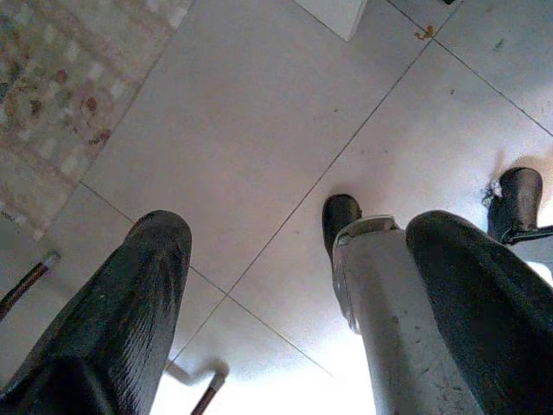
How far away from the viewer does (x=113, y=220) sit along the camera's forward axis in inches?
26.36

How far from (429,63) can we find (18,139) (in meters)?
0.737

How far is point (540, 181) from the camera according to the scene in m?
0.579

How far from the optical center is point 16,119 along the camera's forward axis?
64.9 centimetres

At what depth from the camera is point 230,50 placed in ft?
1.939

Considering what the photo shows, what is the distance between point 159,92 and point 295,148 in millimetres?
257

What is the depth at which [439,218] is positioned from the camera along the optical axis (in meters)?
0.093

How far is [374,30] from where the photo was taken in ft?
1.837

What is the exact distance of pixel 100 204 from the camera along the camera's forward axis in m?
0.668

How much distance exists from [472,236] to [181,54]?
0.623m

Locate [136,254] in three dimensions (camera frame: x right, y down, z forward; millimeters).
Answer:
(-30, 10, 74)

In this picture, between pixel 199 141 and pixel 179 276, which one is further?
pixel 199 141

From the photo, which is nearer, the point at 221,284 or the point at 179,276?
the point at 179,276

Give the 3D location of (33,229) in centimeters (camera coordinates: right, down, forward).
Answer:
(-47.8, 4.7, 68.4)

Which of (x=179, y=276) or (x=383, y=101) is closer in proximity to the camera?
(x=179, y=276)

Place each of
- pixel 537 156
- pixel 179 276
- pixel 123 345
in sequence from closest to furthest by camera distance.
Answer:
pixel 123 345 → pixel 179 276 → pixel 537 156

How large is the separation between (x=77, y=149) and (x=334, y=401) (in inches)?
27.15

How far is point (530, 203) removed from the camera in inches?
22.64

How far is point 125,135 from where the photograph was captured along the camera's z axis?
64.1 cm

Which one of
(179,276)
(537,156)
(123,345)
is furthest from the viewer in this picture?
(537,156)

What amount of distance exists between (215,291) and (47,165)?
1.289 feet

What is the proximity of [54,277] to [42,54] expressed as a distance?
0.421m

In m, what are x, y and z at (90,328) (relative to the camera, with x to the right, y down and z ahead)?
(-0.031, 0.020, 0.058)
